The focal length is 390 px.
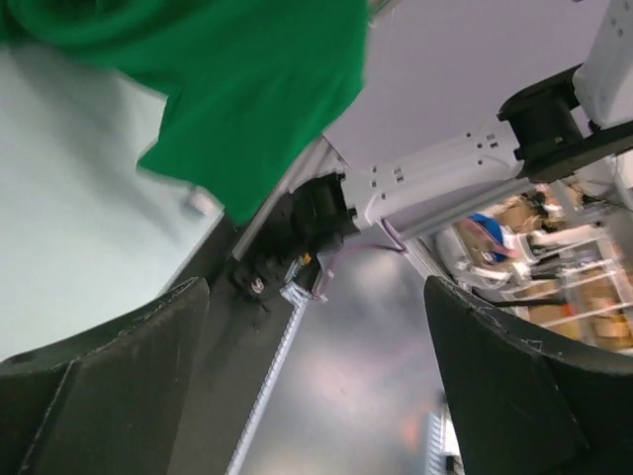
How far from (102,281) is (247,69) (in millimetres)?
243

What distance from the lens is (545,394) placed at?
0.234ft

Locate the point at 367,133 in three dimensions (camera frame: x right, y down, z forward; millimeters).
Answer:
(93, -209, 753)

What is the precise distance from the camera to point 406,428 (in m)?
0.617

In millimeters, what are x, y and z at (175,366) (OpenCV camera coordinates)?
(-44, 38, 117)

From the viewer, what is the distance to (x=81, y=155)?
15.91 inches

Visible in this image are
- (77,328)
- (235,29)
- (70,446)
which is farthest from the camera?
(77,328)

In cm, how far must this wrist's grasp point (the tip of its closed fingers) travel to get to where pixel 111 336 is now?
7.7

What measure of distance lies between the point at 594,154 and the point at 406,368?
0.448m

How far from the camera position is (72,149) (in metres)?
0.399

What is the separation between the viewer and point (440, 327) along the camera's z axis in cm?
13.2

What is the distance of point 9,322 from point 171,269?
0.152 meters

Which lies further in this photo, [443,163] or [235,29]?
[443,163]

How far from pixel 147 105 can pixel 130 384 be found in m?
0.489

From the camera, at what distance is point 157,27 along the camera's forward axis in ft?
0.976

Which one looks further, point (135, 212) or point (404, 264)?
point (404, 264)

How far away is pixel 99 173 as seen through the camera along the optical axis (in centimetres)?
41.1

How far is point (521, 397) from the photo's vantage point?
8.0 centimetres

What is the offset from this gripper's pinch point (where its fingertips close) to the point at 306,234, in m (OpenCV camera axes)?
(-0.015, -0.026, 0.323)

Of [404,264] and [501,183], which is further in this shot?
[404,264]

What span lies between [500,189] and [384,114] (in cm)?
27.3

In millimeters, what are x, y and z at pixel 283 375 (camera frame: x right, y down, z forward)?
(-46, 169, 482)

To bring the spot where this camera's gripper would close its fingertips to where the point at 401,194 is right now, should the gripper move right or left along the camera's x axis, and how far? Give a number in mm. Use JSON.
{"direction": "right", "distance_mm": 95}

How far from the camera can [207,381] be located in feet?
1.330

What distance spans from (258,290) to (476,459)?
40.6cm

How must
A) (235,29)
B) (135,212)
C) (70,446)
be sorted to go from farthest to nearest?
1. (135,212)
2. (235,29)
3. (70,446)

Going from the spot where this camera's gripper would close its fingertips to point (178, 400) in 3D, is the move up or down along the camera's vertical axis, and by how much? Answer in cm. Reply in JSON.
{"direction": "down", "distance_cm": 3.2}
